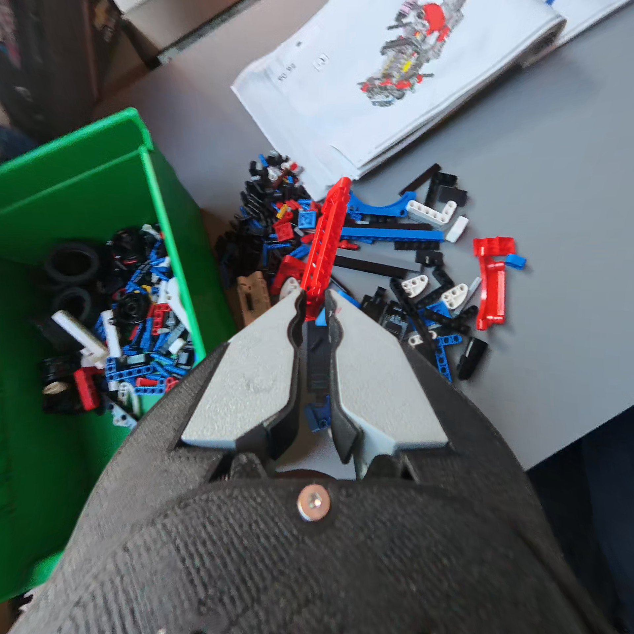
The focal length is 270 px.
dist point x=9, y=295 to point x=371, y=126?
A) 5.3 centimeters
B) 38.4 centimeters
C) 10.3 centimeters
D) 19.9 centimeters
B)

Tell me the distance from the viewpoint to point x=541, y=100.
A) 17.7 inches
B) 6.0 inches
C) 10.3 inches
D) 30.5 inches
C)

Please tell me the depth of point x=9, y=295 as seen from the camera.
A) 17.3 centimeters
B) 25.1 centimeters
B)

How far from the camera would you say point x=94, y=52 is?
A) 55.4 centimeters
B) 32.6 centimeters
B)

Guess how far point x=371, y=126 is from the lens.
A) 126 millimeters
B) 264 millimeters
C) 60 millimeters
B)

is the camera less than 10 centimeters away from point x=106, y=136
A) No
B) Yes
A)

